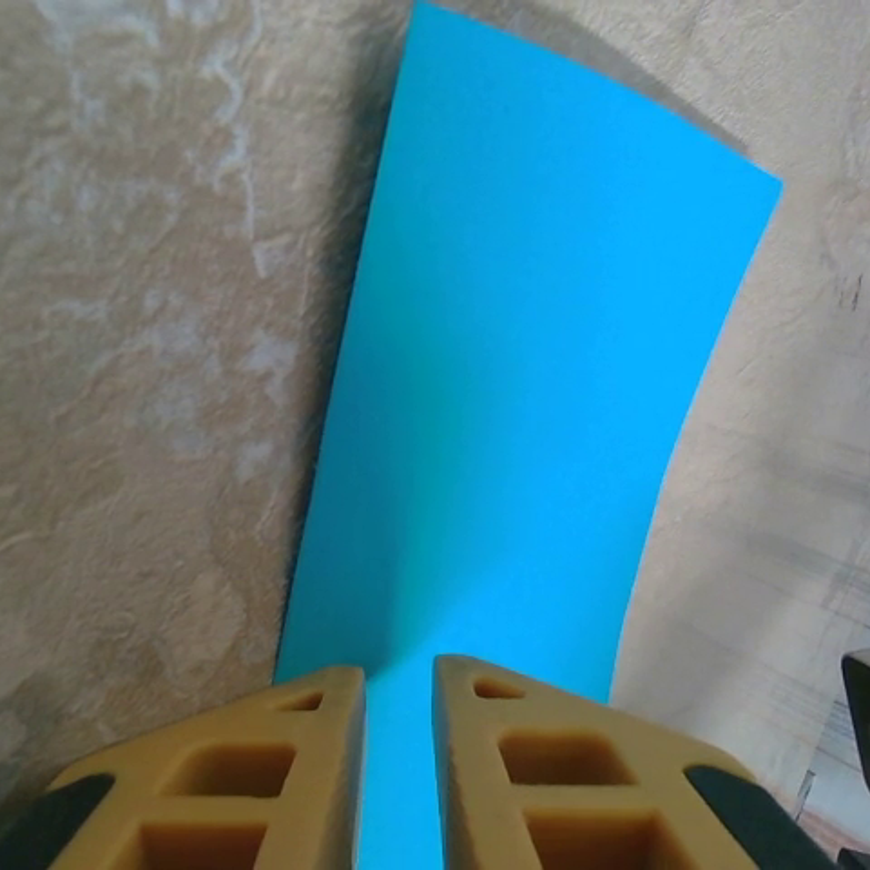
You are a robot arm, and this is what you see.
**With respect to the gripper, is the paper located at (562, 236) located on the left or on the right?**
Right.

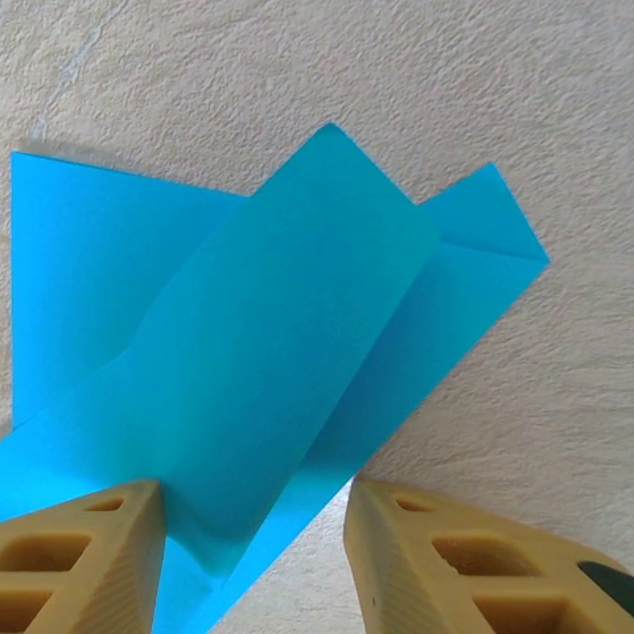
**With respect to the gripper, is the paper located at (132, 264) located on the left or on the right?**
Left.

